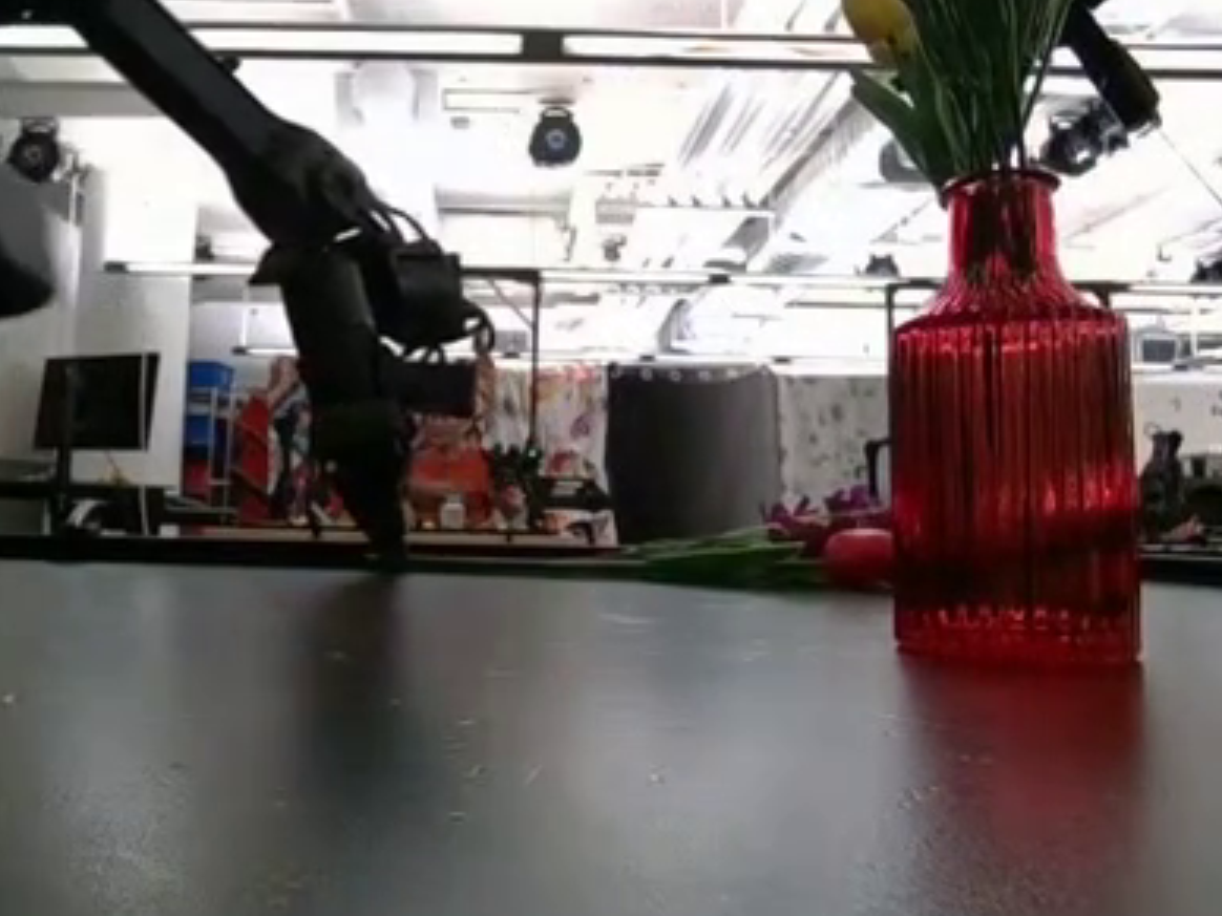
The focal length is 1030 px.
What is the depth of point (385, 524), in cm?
66.4
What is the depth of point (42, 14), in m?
0.595
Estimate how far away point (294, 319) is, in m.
0.676
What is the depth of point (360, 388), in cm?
66.2
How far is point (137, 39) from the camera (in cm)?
59.4
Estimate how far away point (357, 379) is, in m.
0.662
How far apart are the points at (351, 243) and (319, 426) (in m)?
0.173
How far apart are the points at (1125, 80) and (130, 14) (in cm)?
54.1
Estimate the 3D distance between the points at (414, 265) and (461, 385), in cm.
10.7
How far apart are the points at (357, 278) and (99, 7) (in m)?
0.217
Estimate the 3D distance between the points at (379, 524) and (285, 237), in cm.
20.3
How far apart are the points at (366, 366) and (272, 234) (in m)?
0.116
